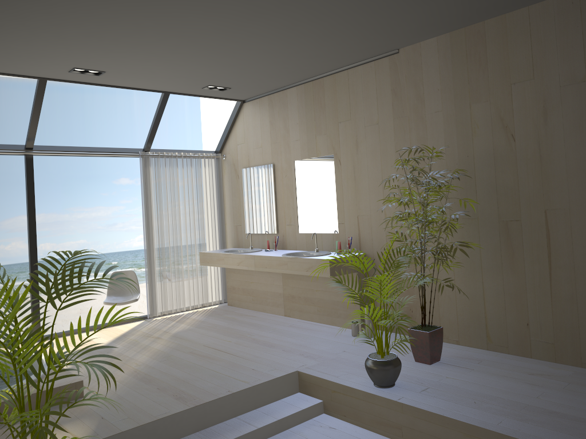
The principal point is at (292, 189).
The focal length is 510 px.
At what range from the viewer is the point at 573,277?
12.3 ft

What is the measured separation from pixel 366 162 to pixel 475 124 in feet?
4.06

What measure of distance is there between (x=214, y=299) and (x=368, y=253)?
2640mm

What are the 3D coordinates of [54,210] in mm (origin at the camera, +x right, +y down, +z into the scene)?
(-7147, 644, 15153)

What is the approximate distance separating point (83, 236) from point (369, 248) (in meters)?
12.6

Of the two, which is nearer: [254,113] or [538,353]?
[538,353]

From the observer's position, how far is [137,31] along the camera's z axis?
3987 millimetres

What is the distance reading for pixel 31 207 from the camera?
5.57 meters

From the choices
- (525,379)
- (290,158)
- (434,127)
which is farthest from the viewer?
(290,158)

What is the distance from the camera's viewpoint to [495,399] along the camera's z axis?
3.23 m

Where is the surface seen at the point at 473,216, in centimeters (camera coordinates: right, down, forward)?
(154, 24, 433)

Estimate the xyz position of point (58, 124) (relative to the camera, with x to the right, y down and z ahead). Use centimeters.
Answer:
(-711, -195, 1534)

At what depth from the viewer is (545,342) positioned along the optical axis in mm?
3904

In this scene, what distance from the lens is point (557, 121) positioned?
3799 millimetres

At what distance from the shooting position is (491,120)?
4.19 m

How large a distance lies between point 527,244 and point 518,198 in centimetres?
37

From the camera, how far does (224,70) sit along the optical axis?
17.2 ft

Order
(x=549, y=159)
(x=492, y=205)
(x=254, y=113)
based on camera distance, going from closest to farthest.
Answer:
(x=549, y=159)
(x=492, y=205)
(x=254, y=113)

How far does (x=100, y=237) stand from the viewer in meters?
15.7

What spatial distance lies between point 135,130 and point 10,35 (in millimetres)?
12832

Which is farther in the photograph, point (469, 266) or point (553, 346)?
point (469, 266)

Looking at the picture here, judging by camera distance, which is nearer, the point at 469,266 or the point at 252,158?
the point at 469,266

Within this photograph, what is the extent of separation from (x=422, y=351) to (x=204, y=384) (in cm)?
171
